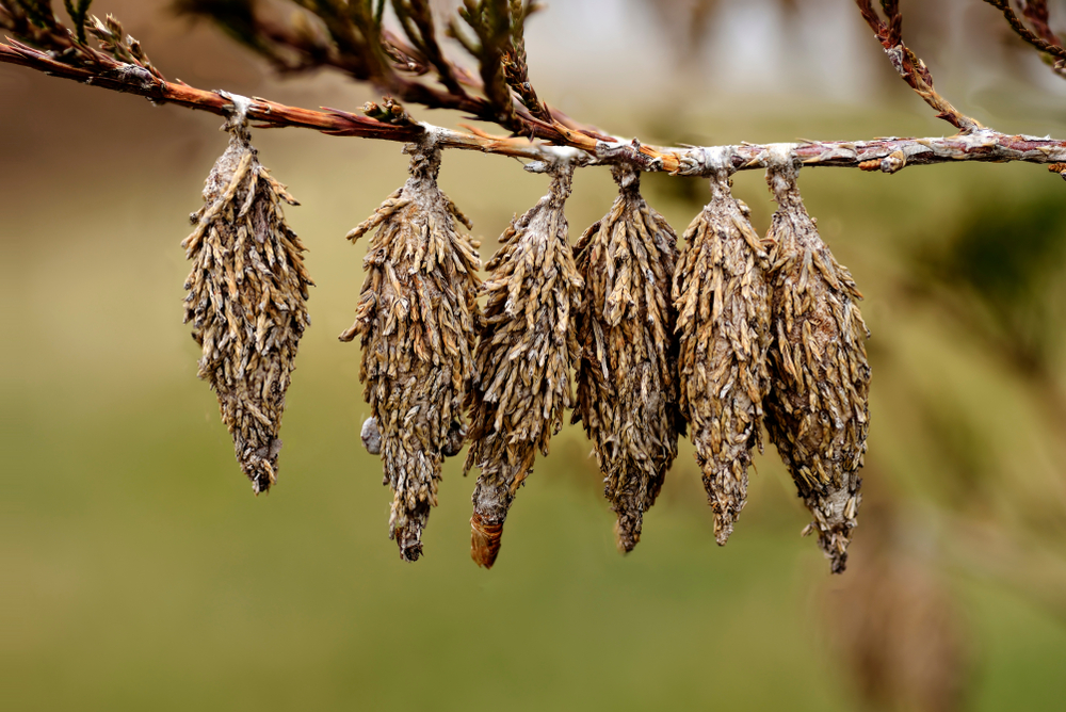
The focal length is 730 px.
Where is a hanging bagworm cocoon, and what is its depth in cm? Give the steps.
Location: (814, 369)
Edge pixels: (792, 155), (840, 570)
Size in the image = sqrt((840 - 792)^2 + (570 - 155)^2) = 418 px
Physical size ≈ 4.5 cm
Depth = focal length * physical size / size in the image = 730 * 4.5 / 418 = 7.9 cm
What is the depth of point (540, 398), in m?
0.075
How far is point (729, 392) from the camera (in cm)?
7.5
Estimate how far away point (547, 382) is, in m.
0.074
